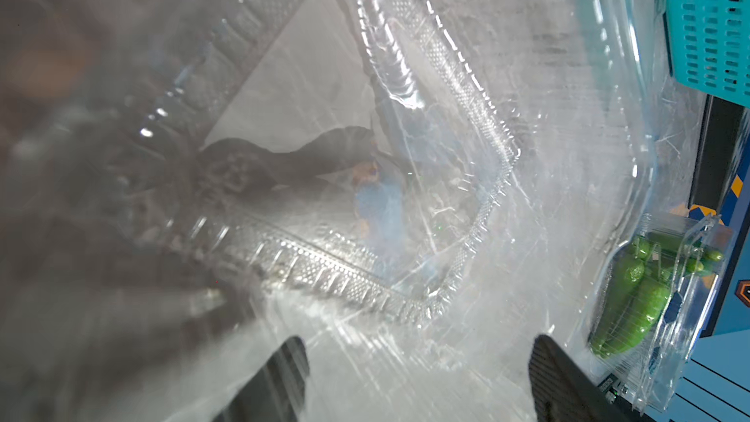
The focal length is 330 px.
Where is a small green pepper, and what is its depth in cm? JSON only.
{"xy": [653, 293], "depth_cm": 30.5}
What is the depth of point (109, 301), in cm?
7.8
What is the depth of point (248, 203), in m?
0.093
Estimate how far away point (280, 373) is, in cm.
7.8
